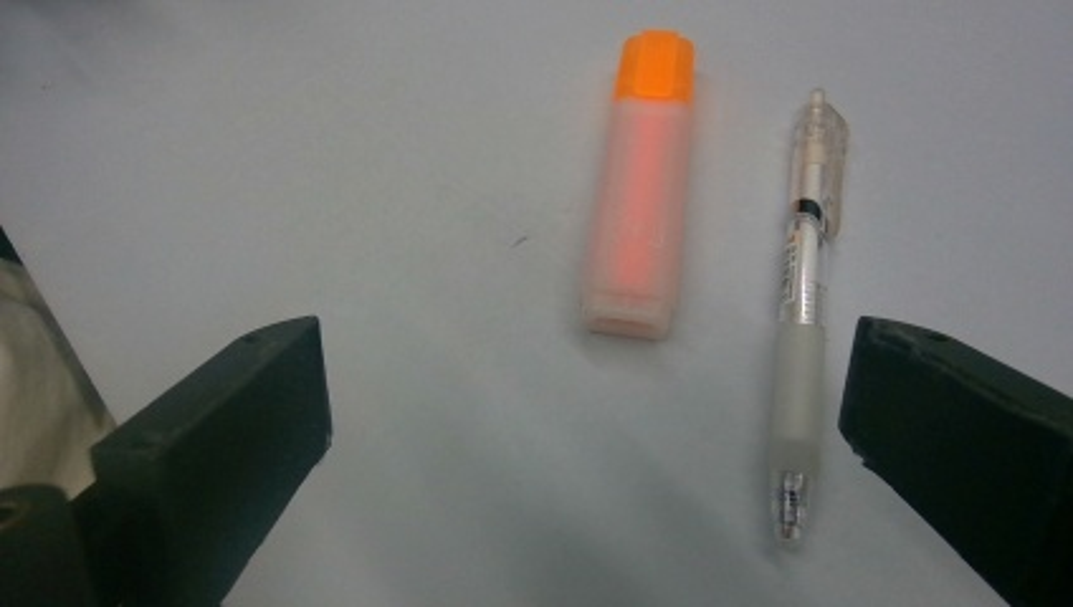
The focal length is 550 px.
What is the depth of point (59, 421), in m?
0.15
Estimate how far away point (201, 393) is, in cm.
6.6
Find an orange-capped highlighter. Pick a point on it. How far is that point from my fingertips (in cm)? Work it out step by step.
Where the fingertips would meet: at (578, 334), depth ≈ 11.2 cm
Orange-capped highlighter: at (644, 190), depth ≈ 15.8 cm
Ahead = object depth - fingertip depth = 15.8 - 11.2 = 4.6 cm
Right of the fingertips ≈ 2.2 cm
Down from the fingertips ≈ -3.9 cm
Straight-line distance = sqrt(ahead^2 + right^2 + down^2) = sqrt(4.6^2 + 2.2^2 + (-3.9)^2) = 6.4 cm
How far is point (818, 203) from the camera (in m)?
0.16
